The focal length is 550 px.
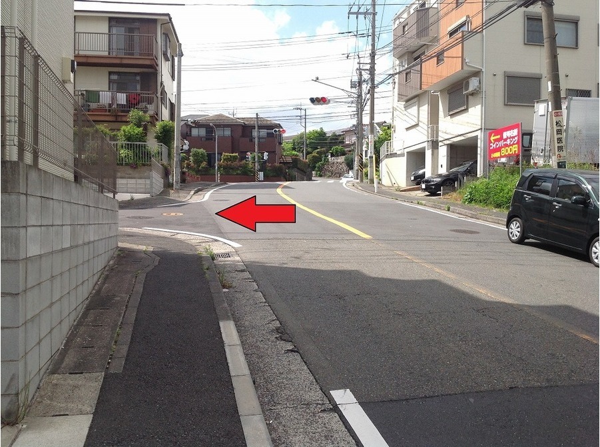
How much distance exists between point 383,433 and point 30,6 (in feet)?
25.0

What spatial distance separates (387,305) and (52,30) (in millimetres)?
7559

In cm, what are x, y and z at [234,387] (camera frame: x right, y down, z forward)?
(-51, 129, 433)

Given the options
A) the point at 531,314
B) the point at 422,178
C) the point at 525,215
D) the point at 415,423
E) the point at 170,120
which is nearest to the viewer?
the point at 415,423

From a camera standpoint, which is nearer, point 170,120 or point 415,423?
point 415,423

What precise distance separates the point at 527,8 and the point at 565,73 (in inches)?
146

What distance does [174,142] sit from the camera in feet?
93.0

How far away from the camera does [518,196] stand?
1239cm

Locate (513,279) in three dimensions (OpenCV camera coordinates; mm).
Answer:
(3274, 860, 8438)

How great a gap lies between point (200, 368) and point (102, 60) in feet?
98.2

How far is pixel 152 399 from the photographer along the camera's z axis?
160 inches

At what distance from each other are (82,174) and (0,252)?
329 cm

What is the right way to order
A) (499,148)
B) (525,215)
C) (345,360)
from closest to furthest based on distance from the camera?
(345,360)
(525,215)
(499,148)

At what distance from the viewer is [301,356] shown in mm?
5164

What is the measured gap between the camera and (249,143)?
62.4 m

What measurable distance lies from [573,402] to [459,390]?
2.68 ft

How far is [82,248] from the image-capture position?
6141 mm

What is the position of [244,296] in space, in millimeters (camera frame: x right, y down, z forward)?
(-756, 982, 7426)

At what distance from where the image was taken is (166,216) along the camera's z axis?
1733 centimetres

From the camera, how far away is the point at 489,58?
26.7 meters

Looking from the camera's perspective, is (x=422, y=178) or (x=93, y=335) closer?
(x=93, y=335)

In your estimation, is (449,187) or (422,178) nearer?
(449,187)

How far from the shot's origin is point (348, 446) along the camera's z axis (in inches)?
139
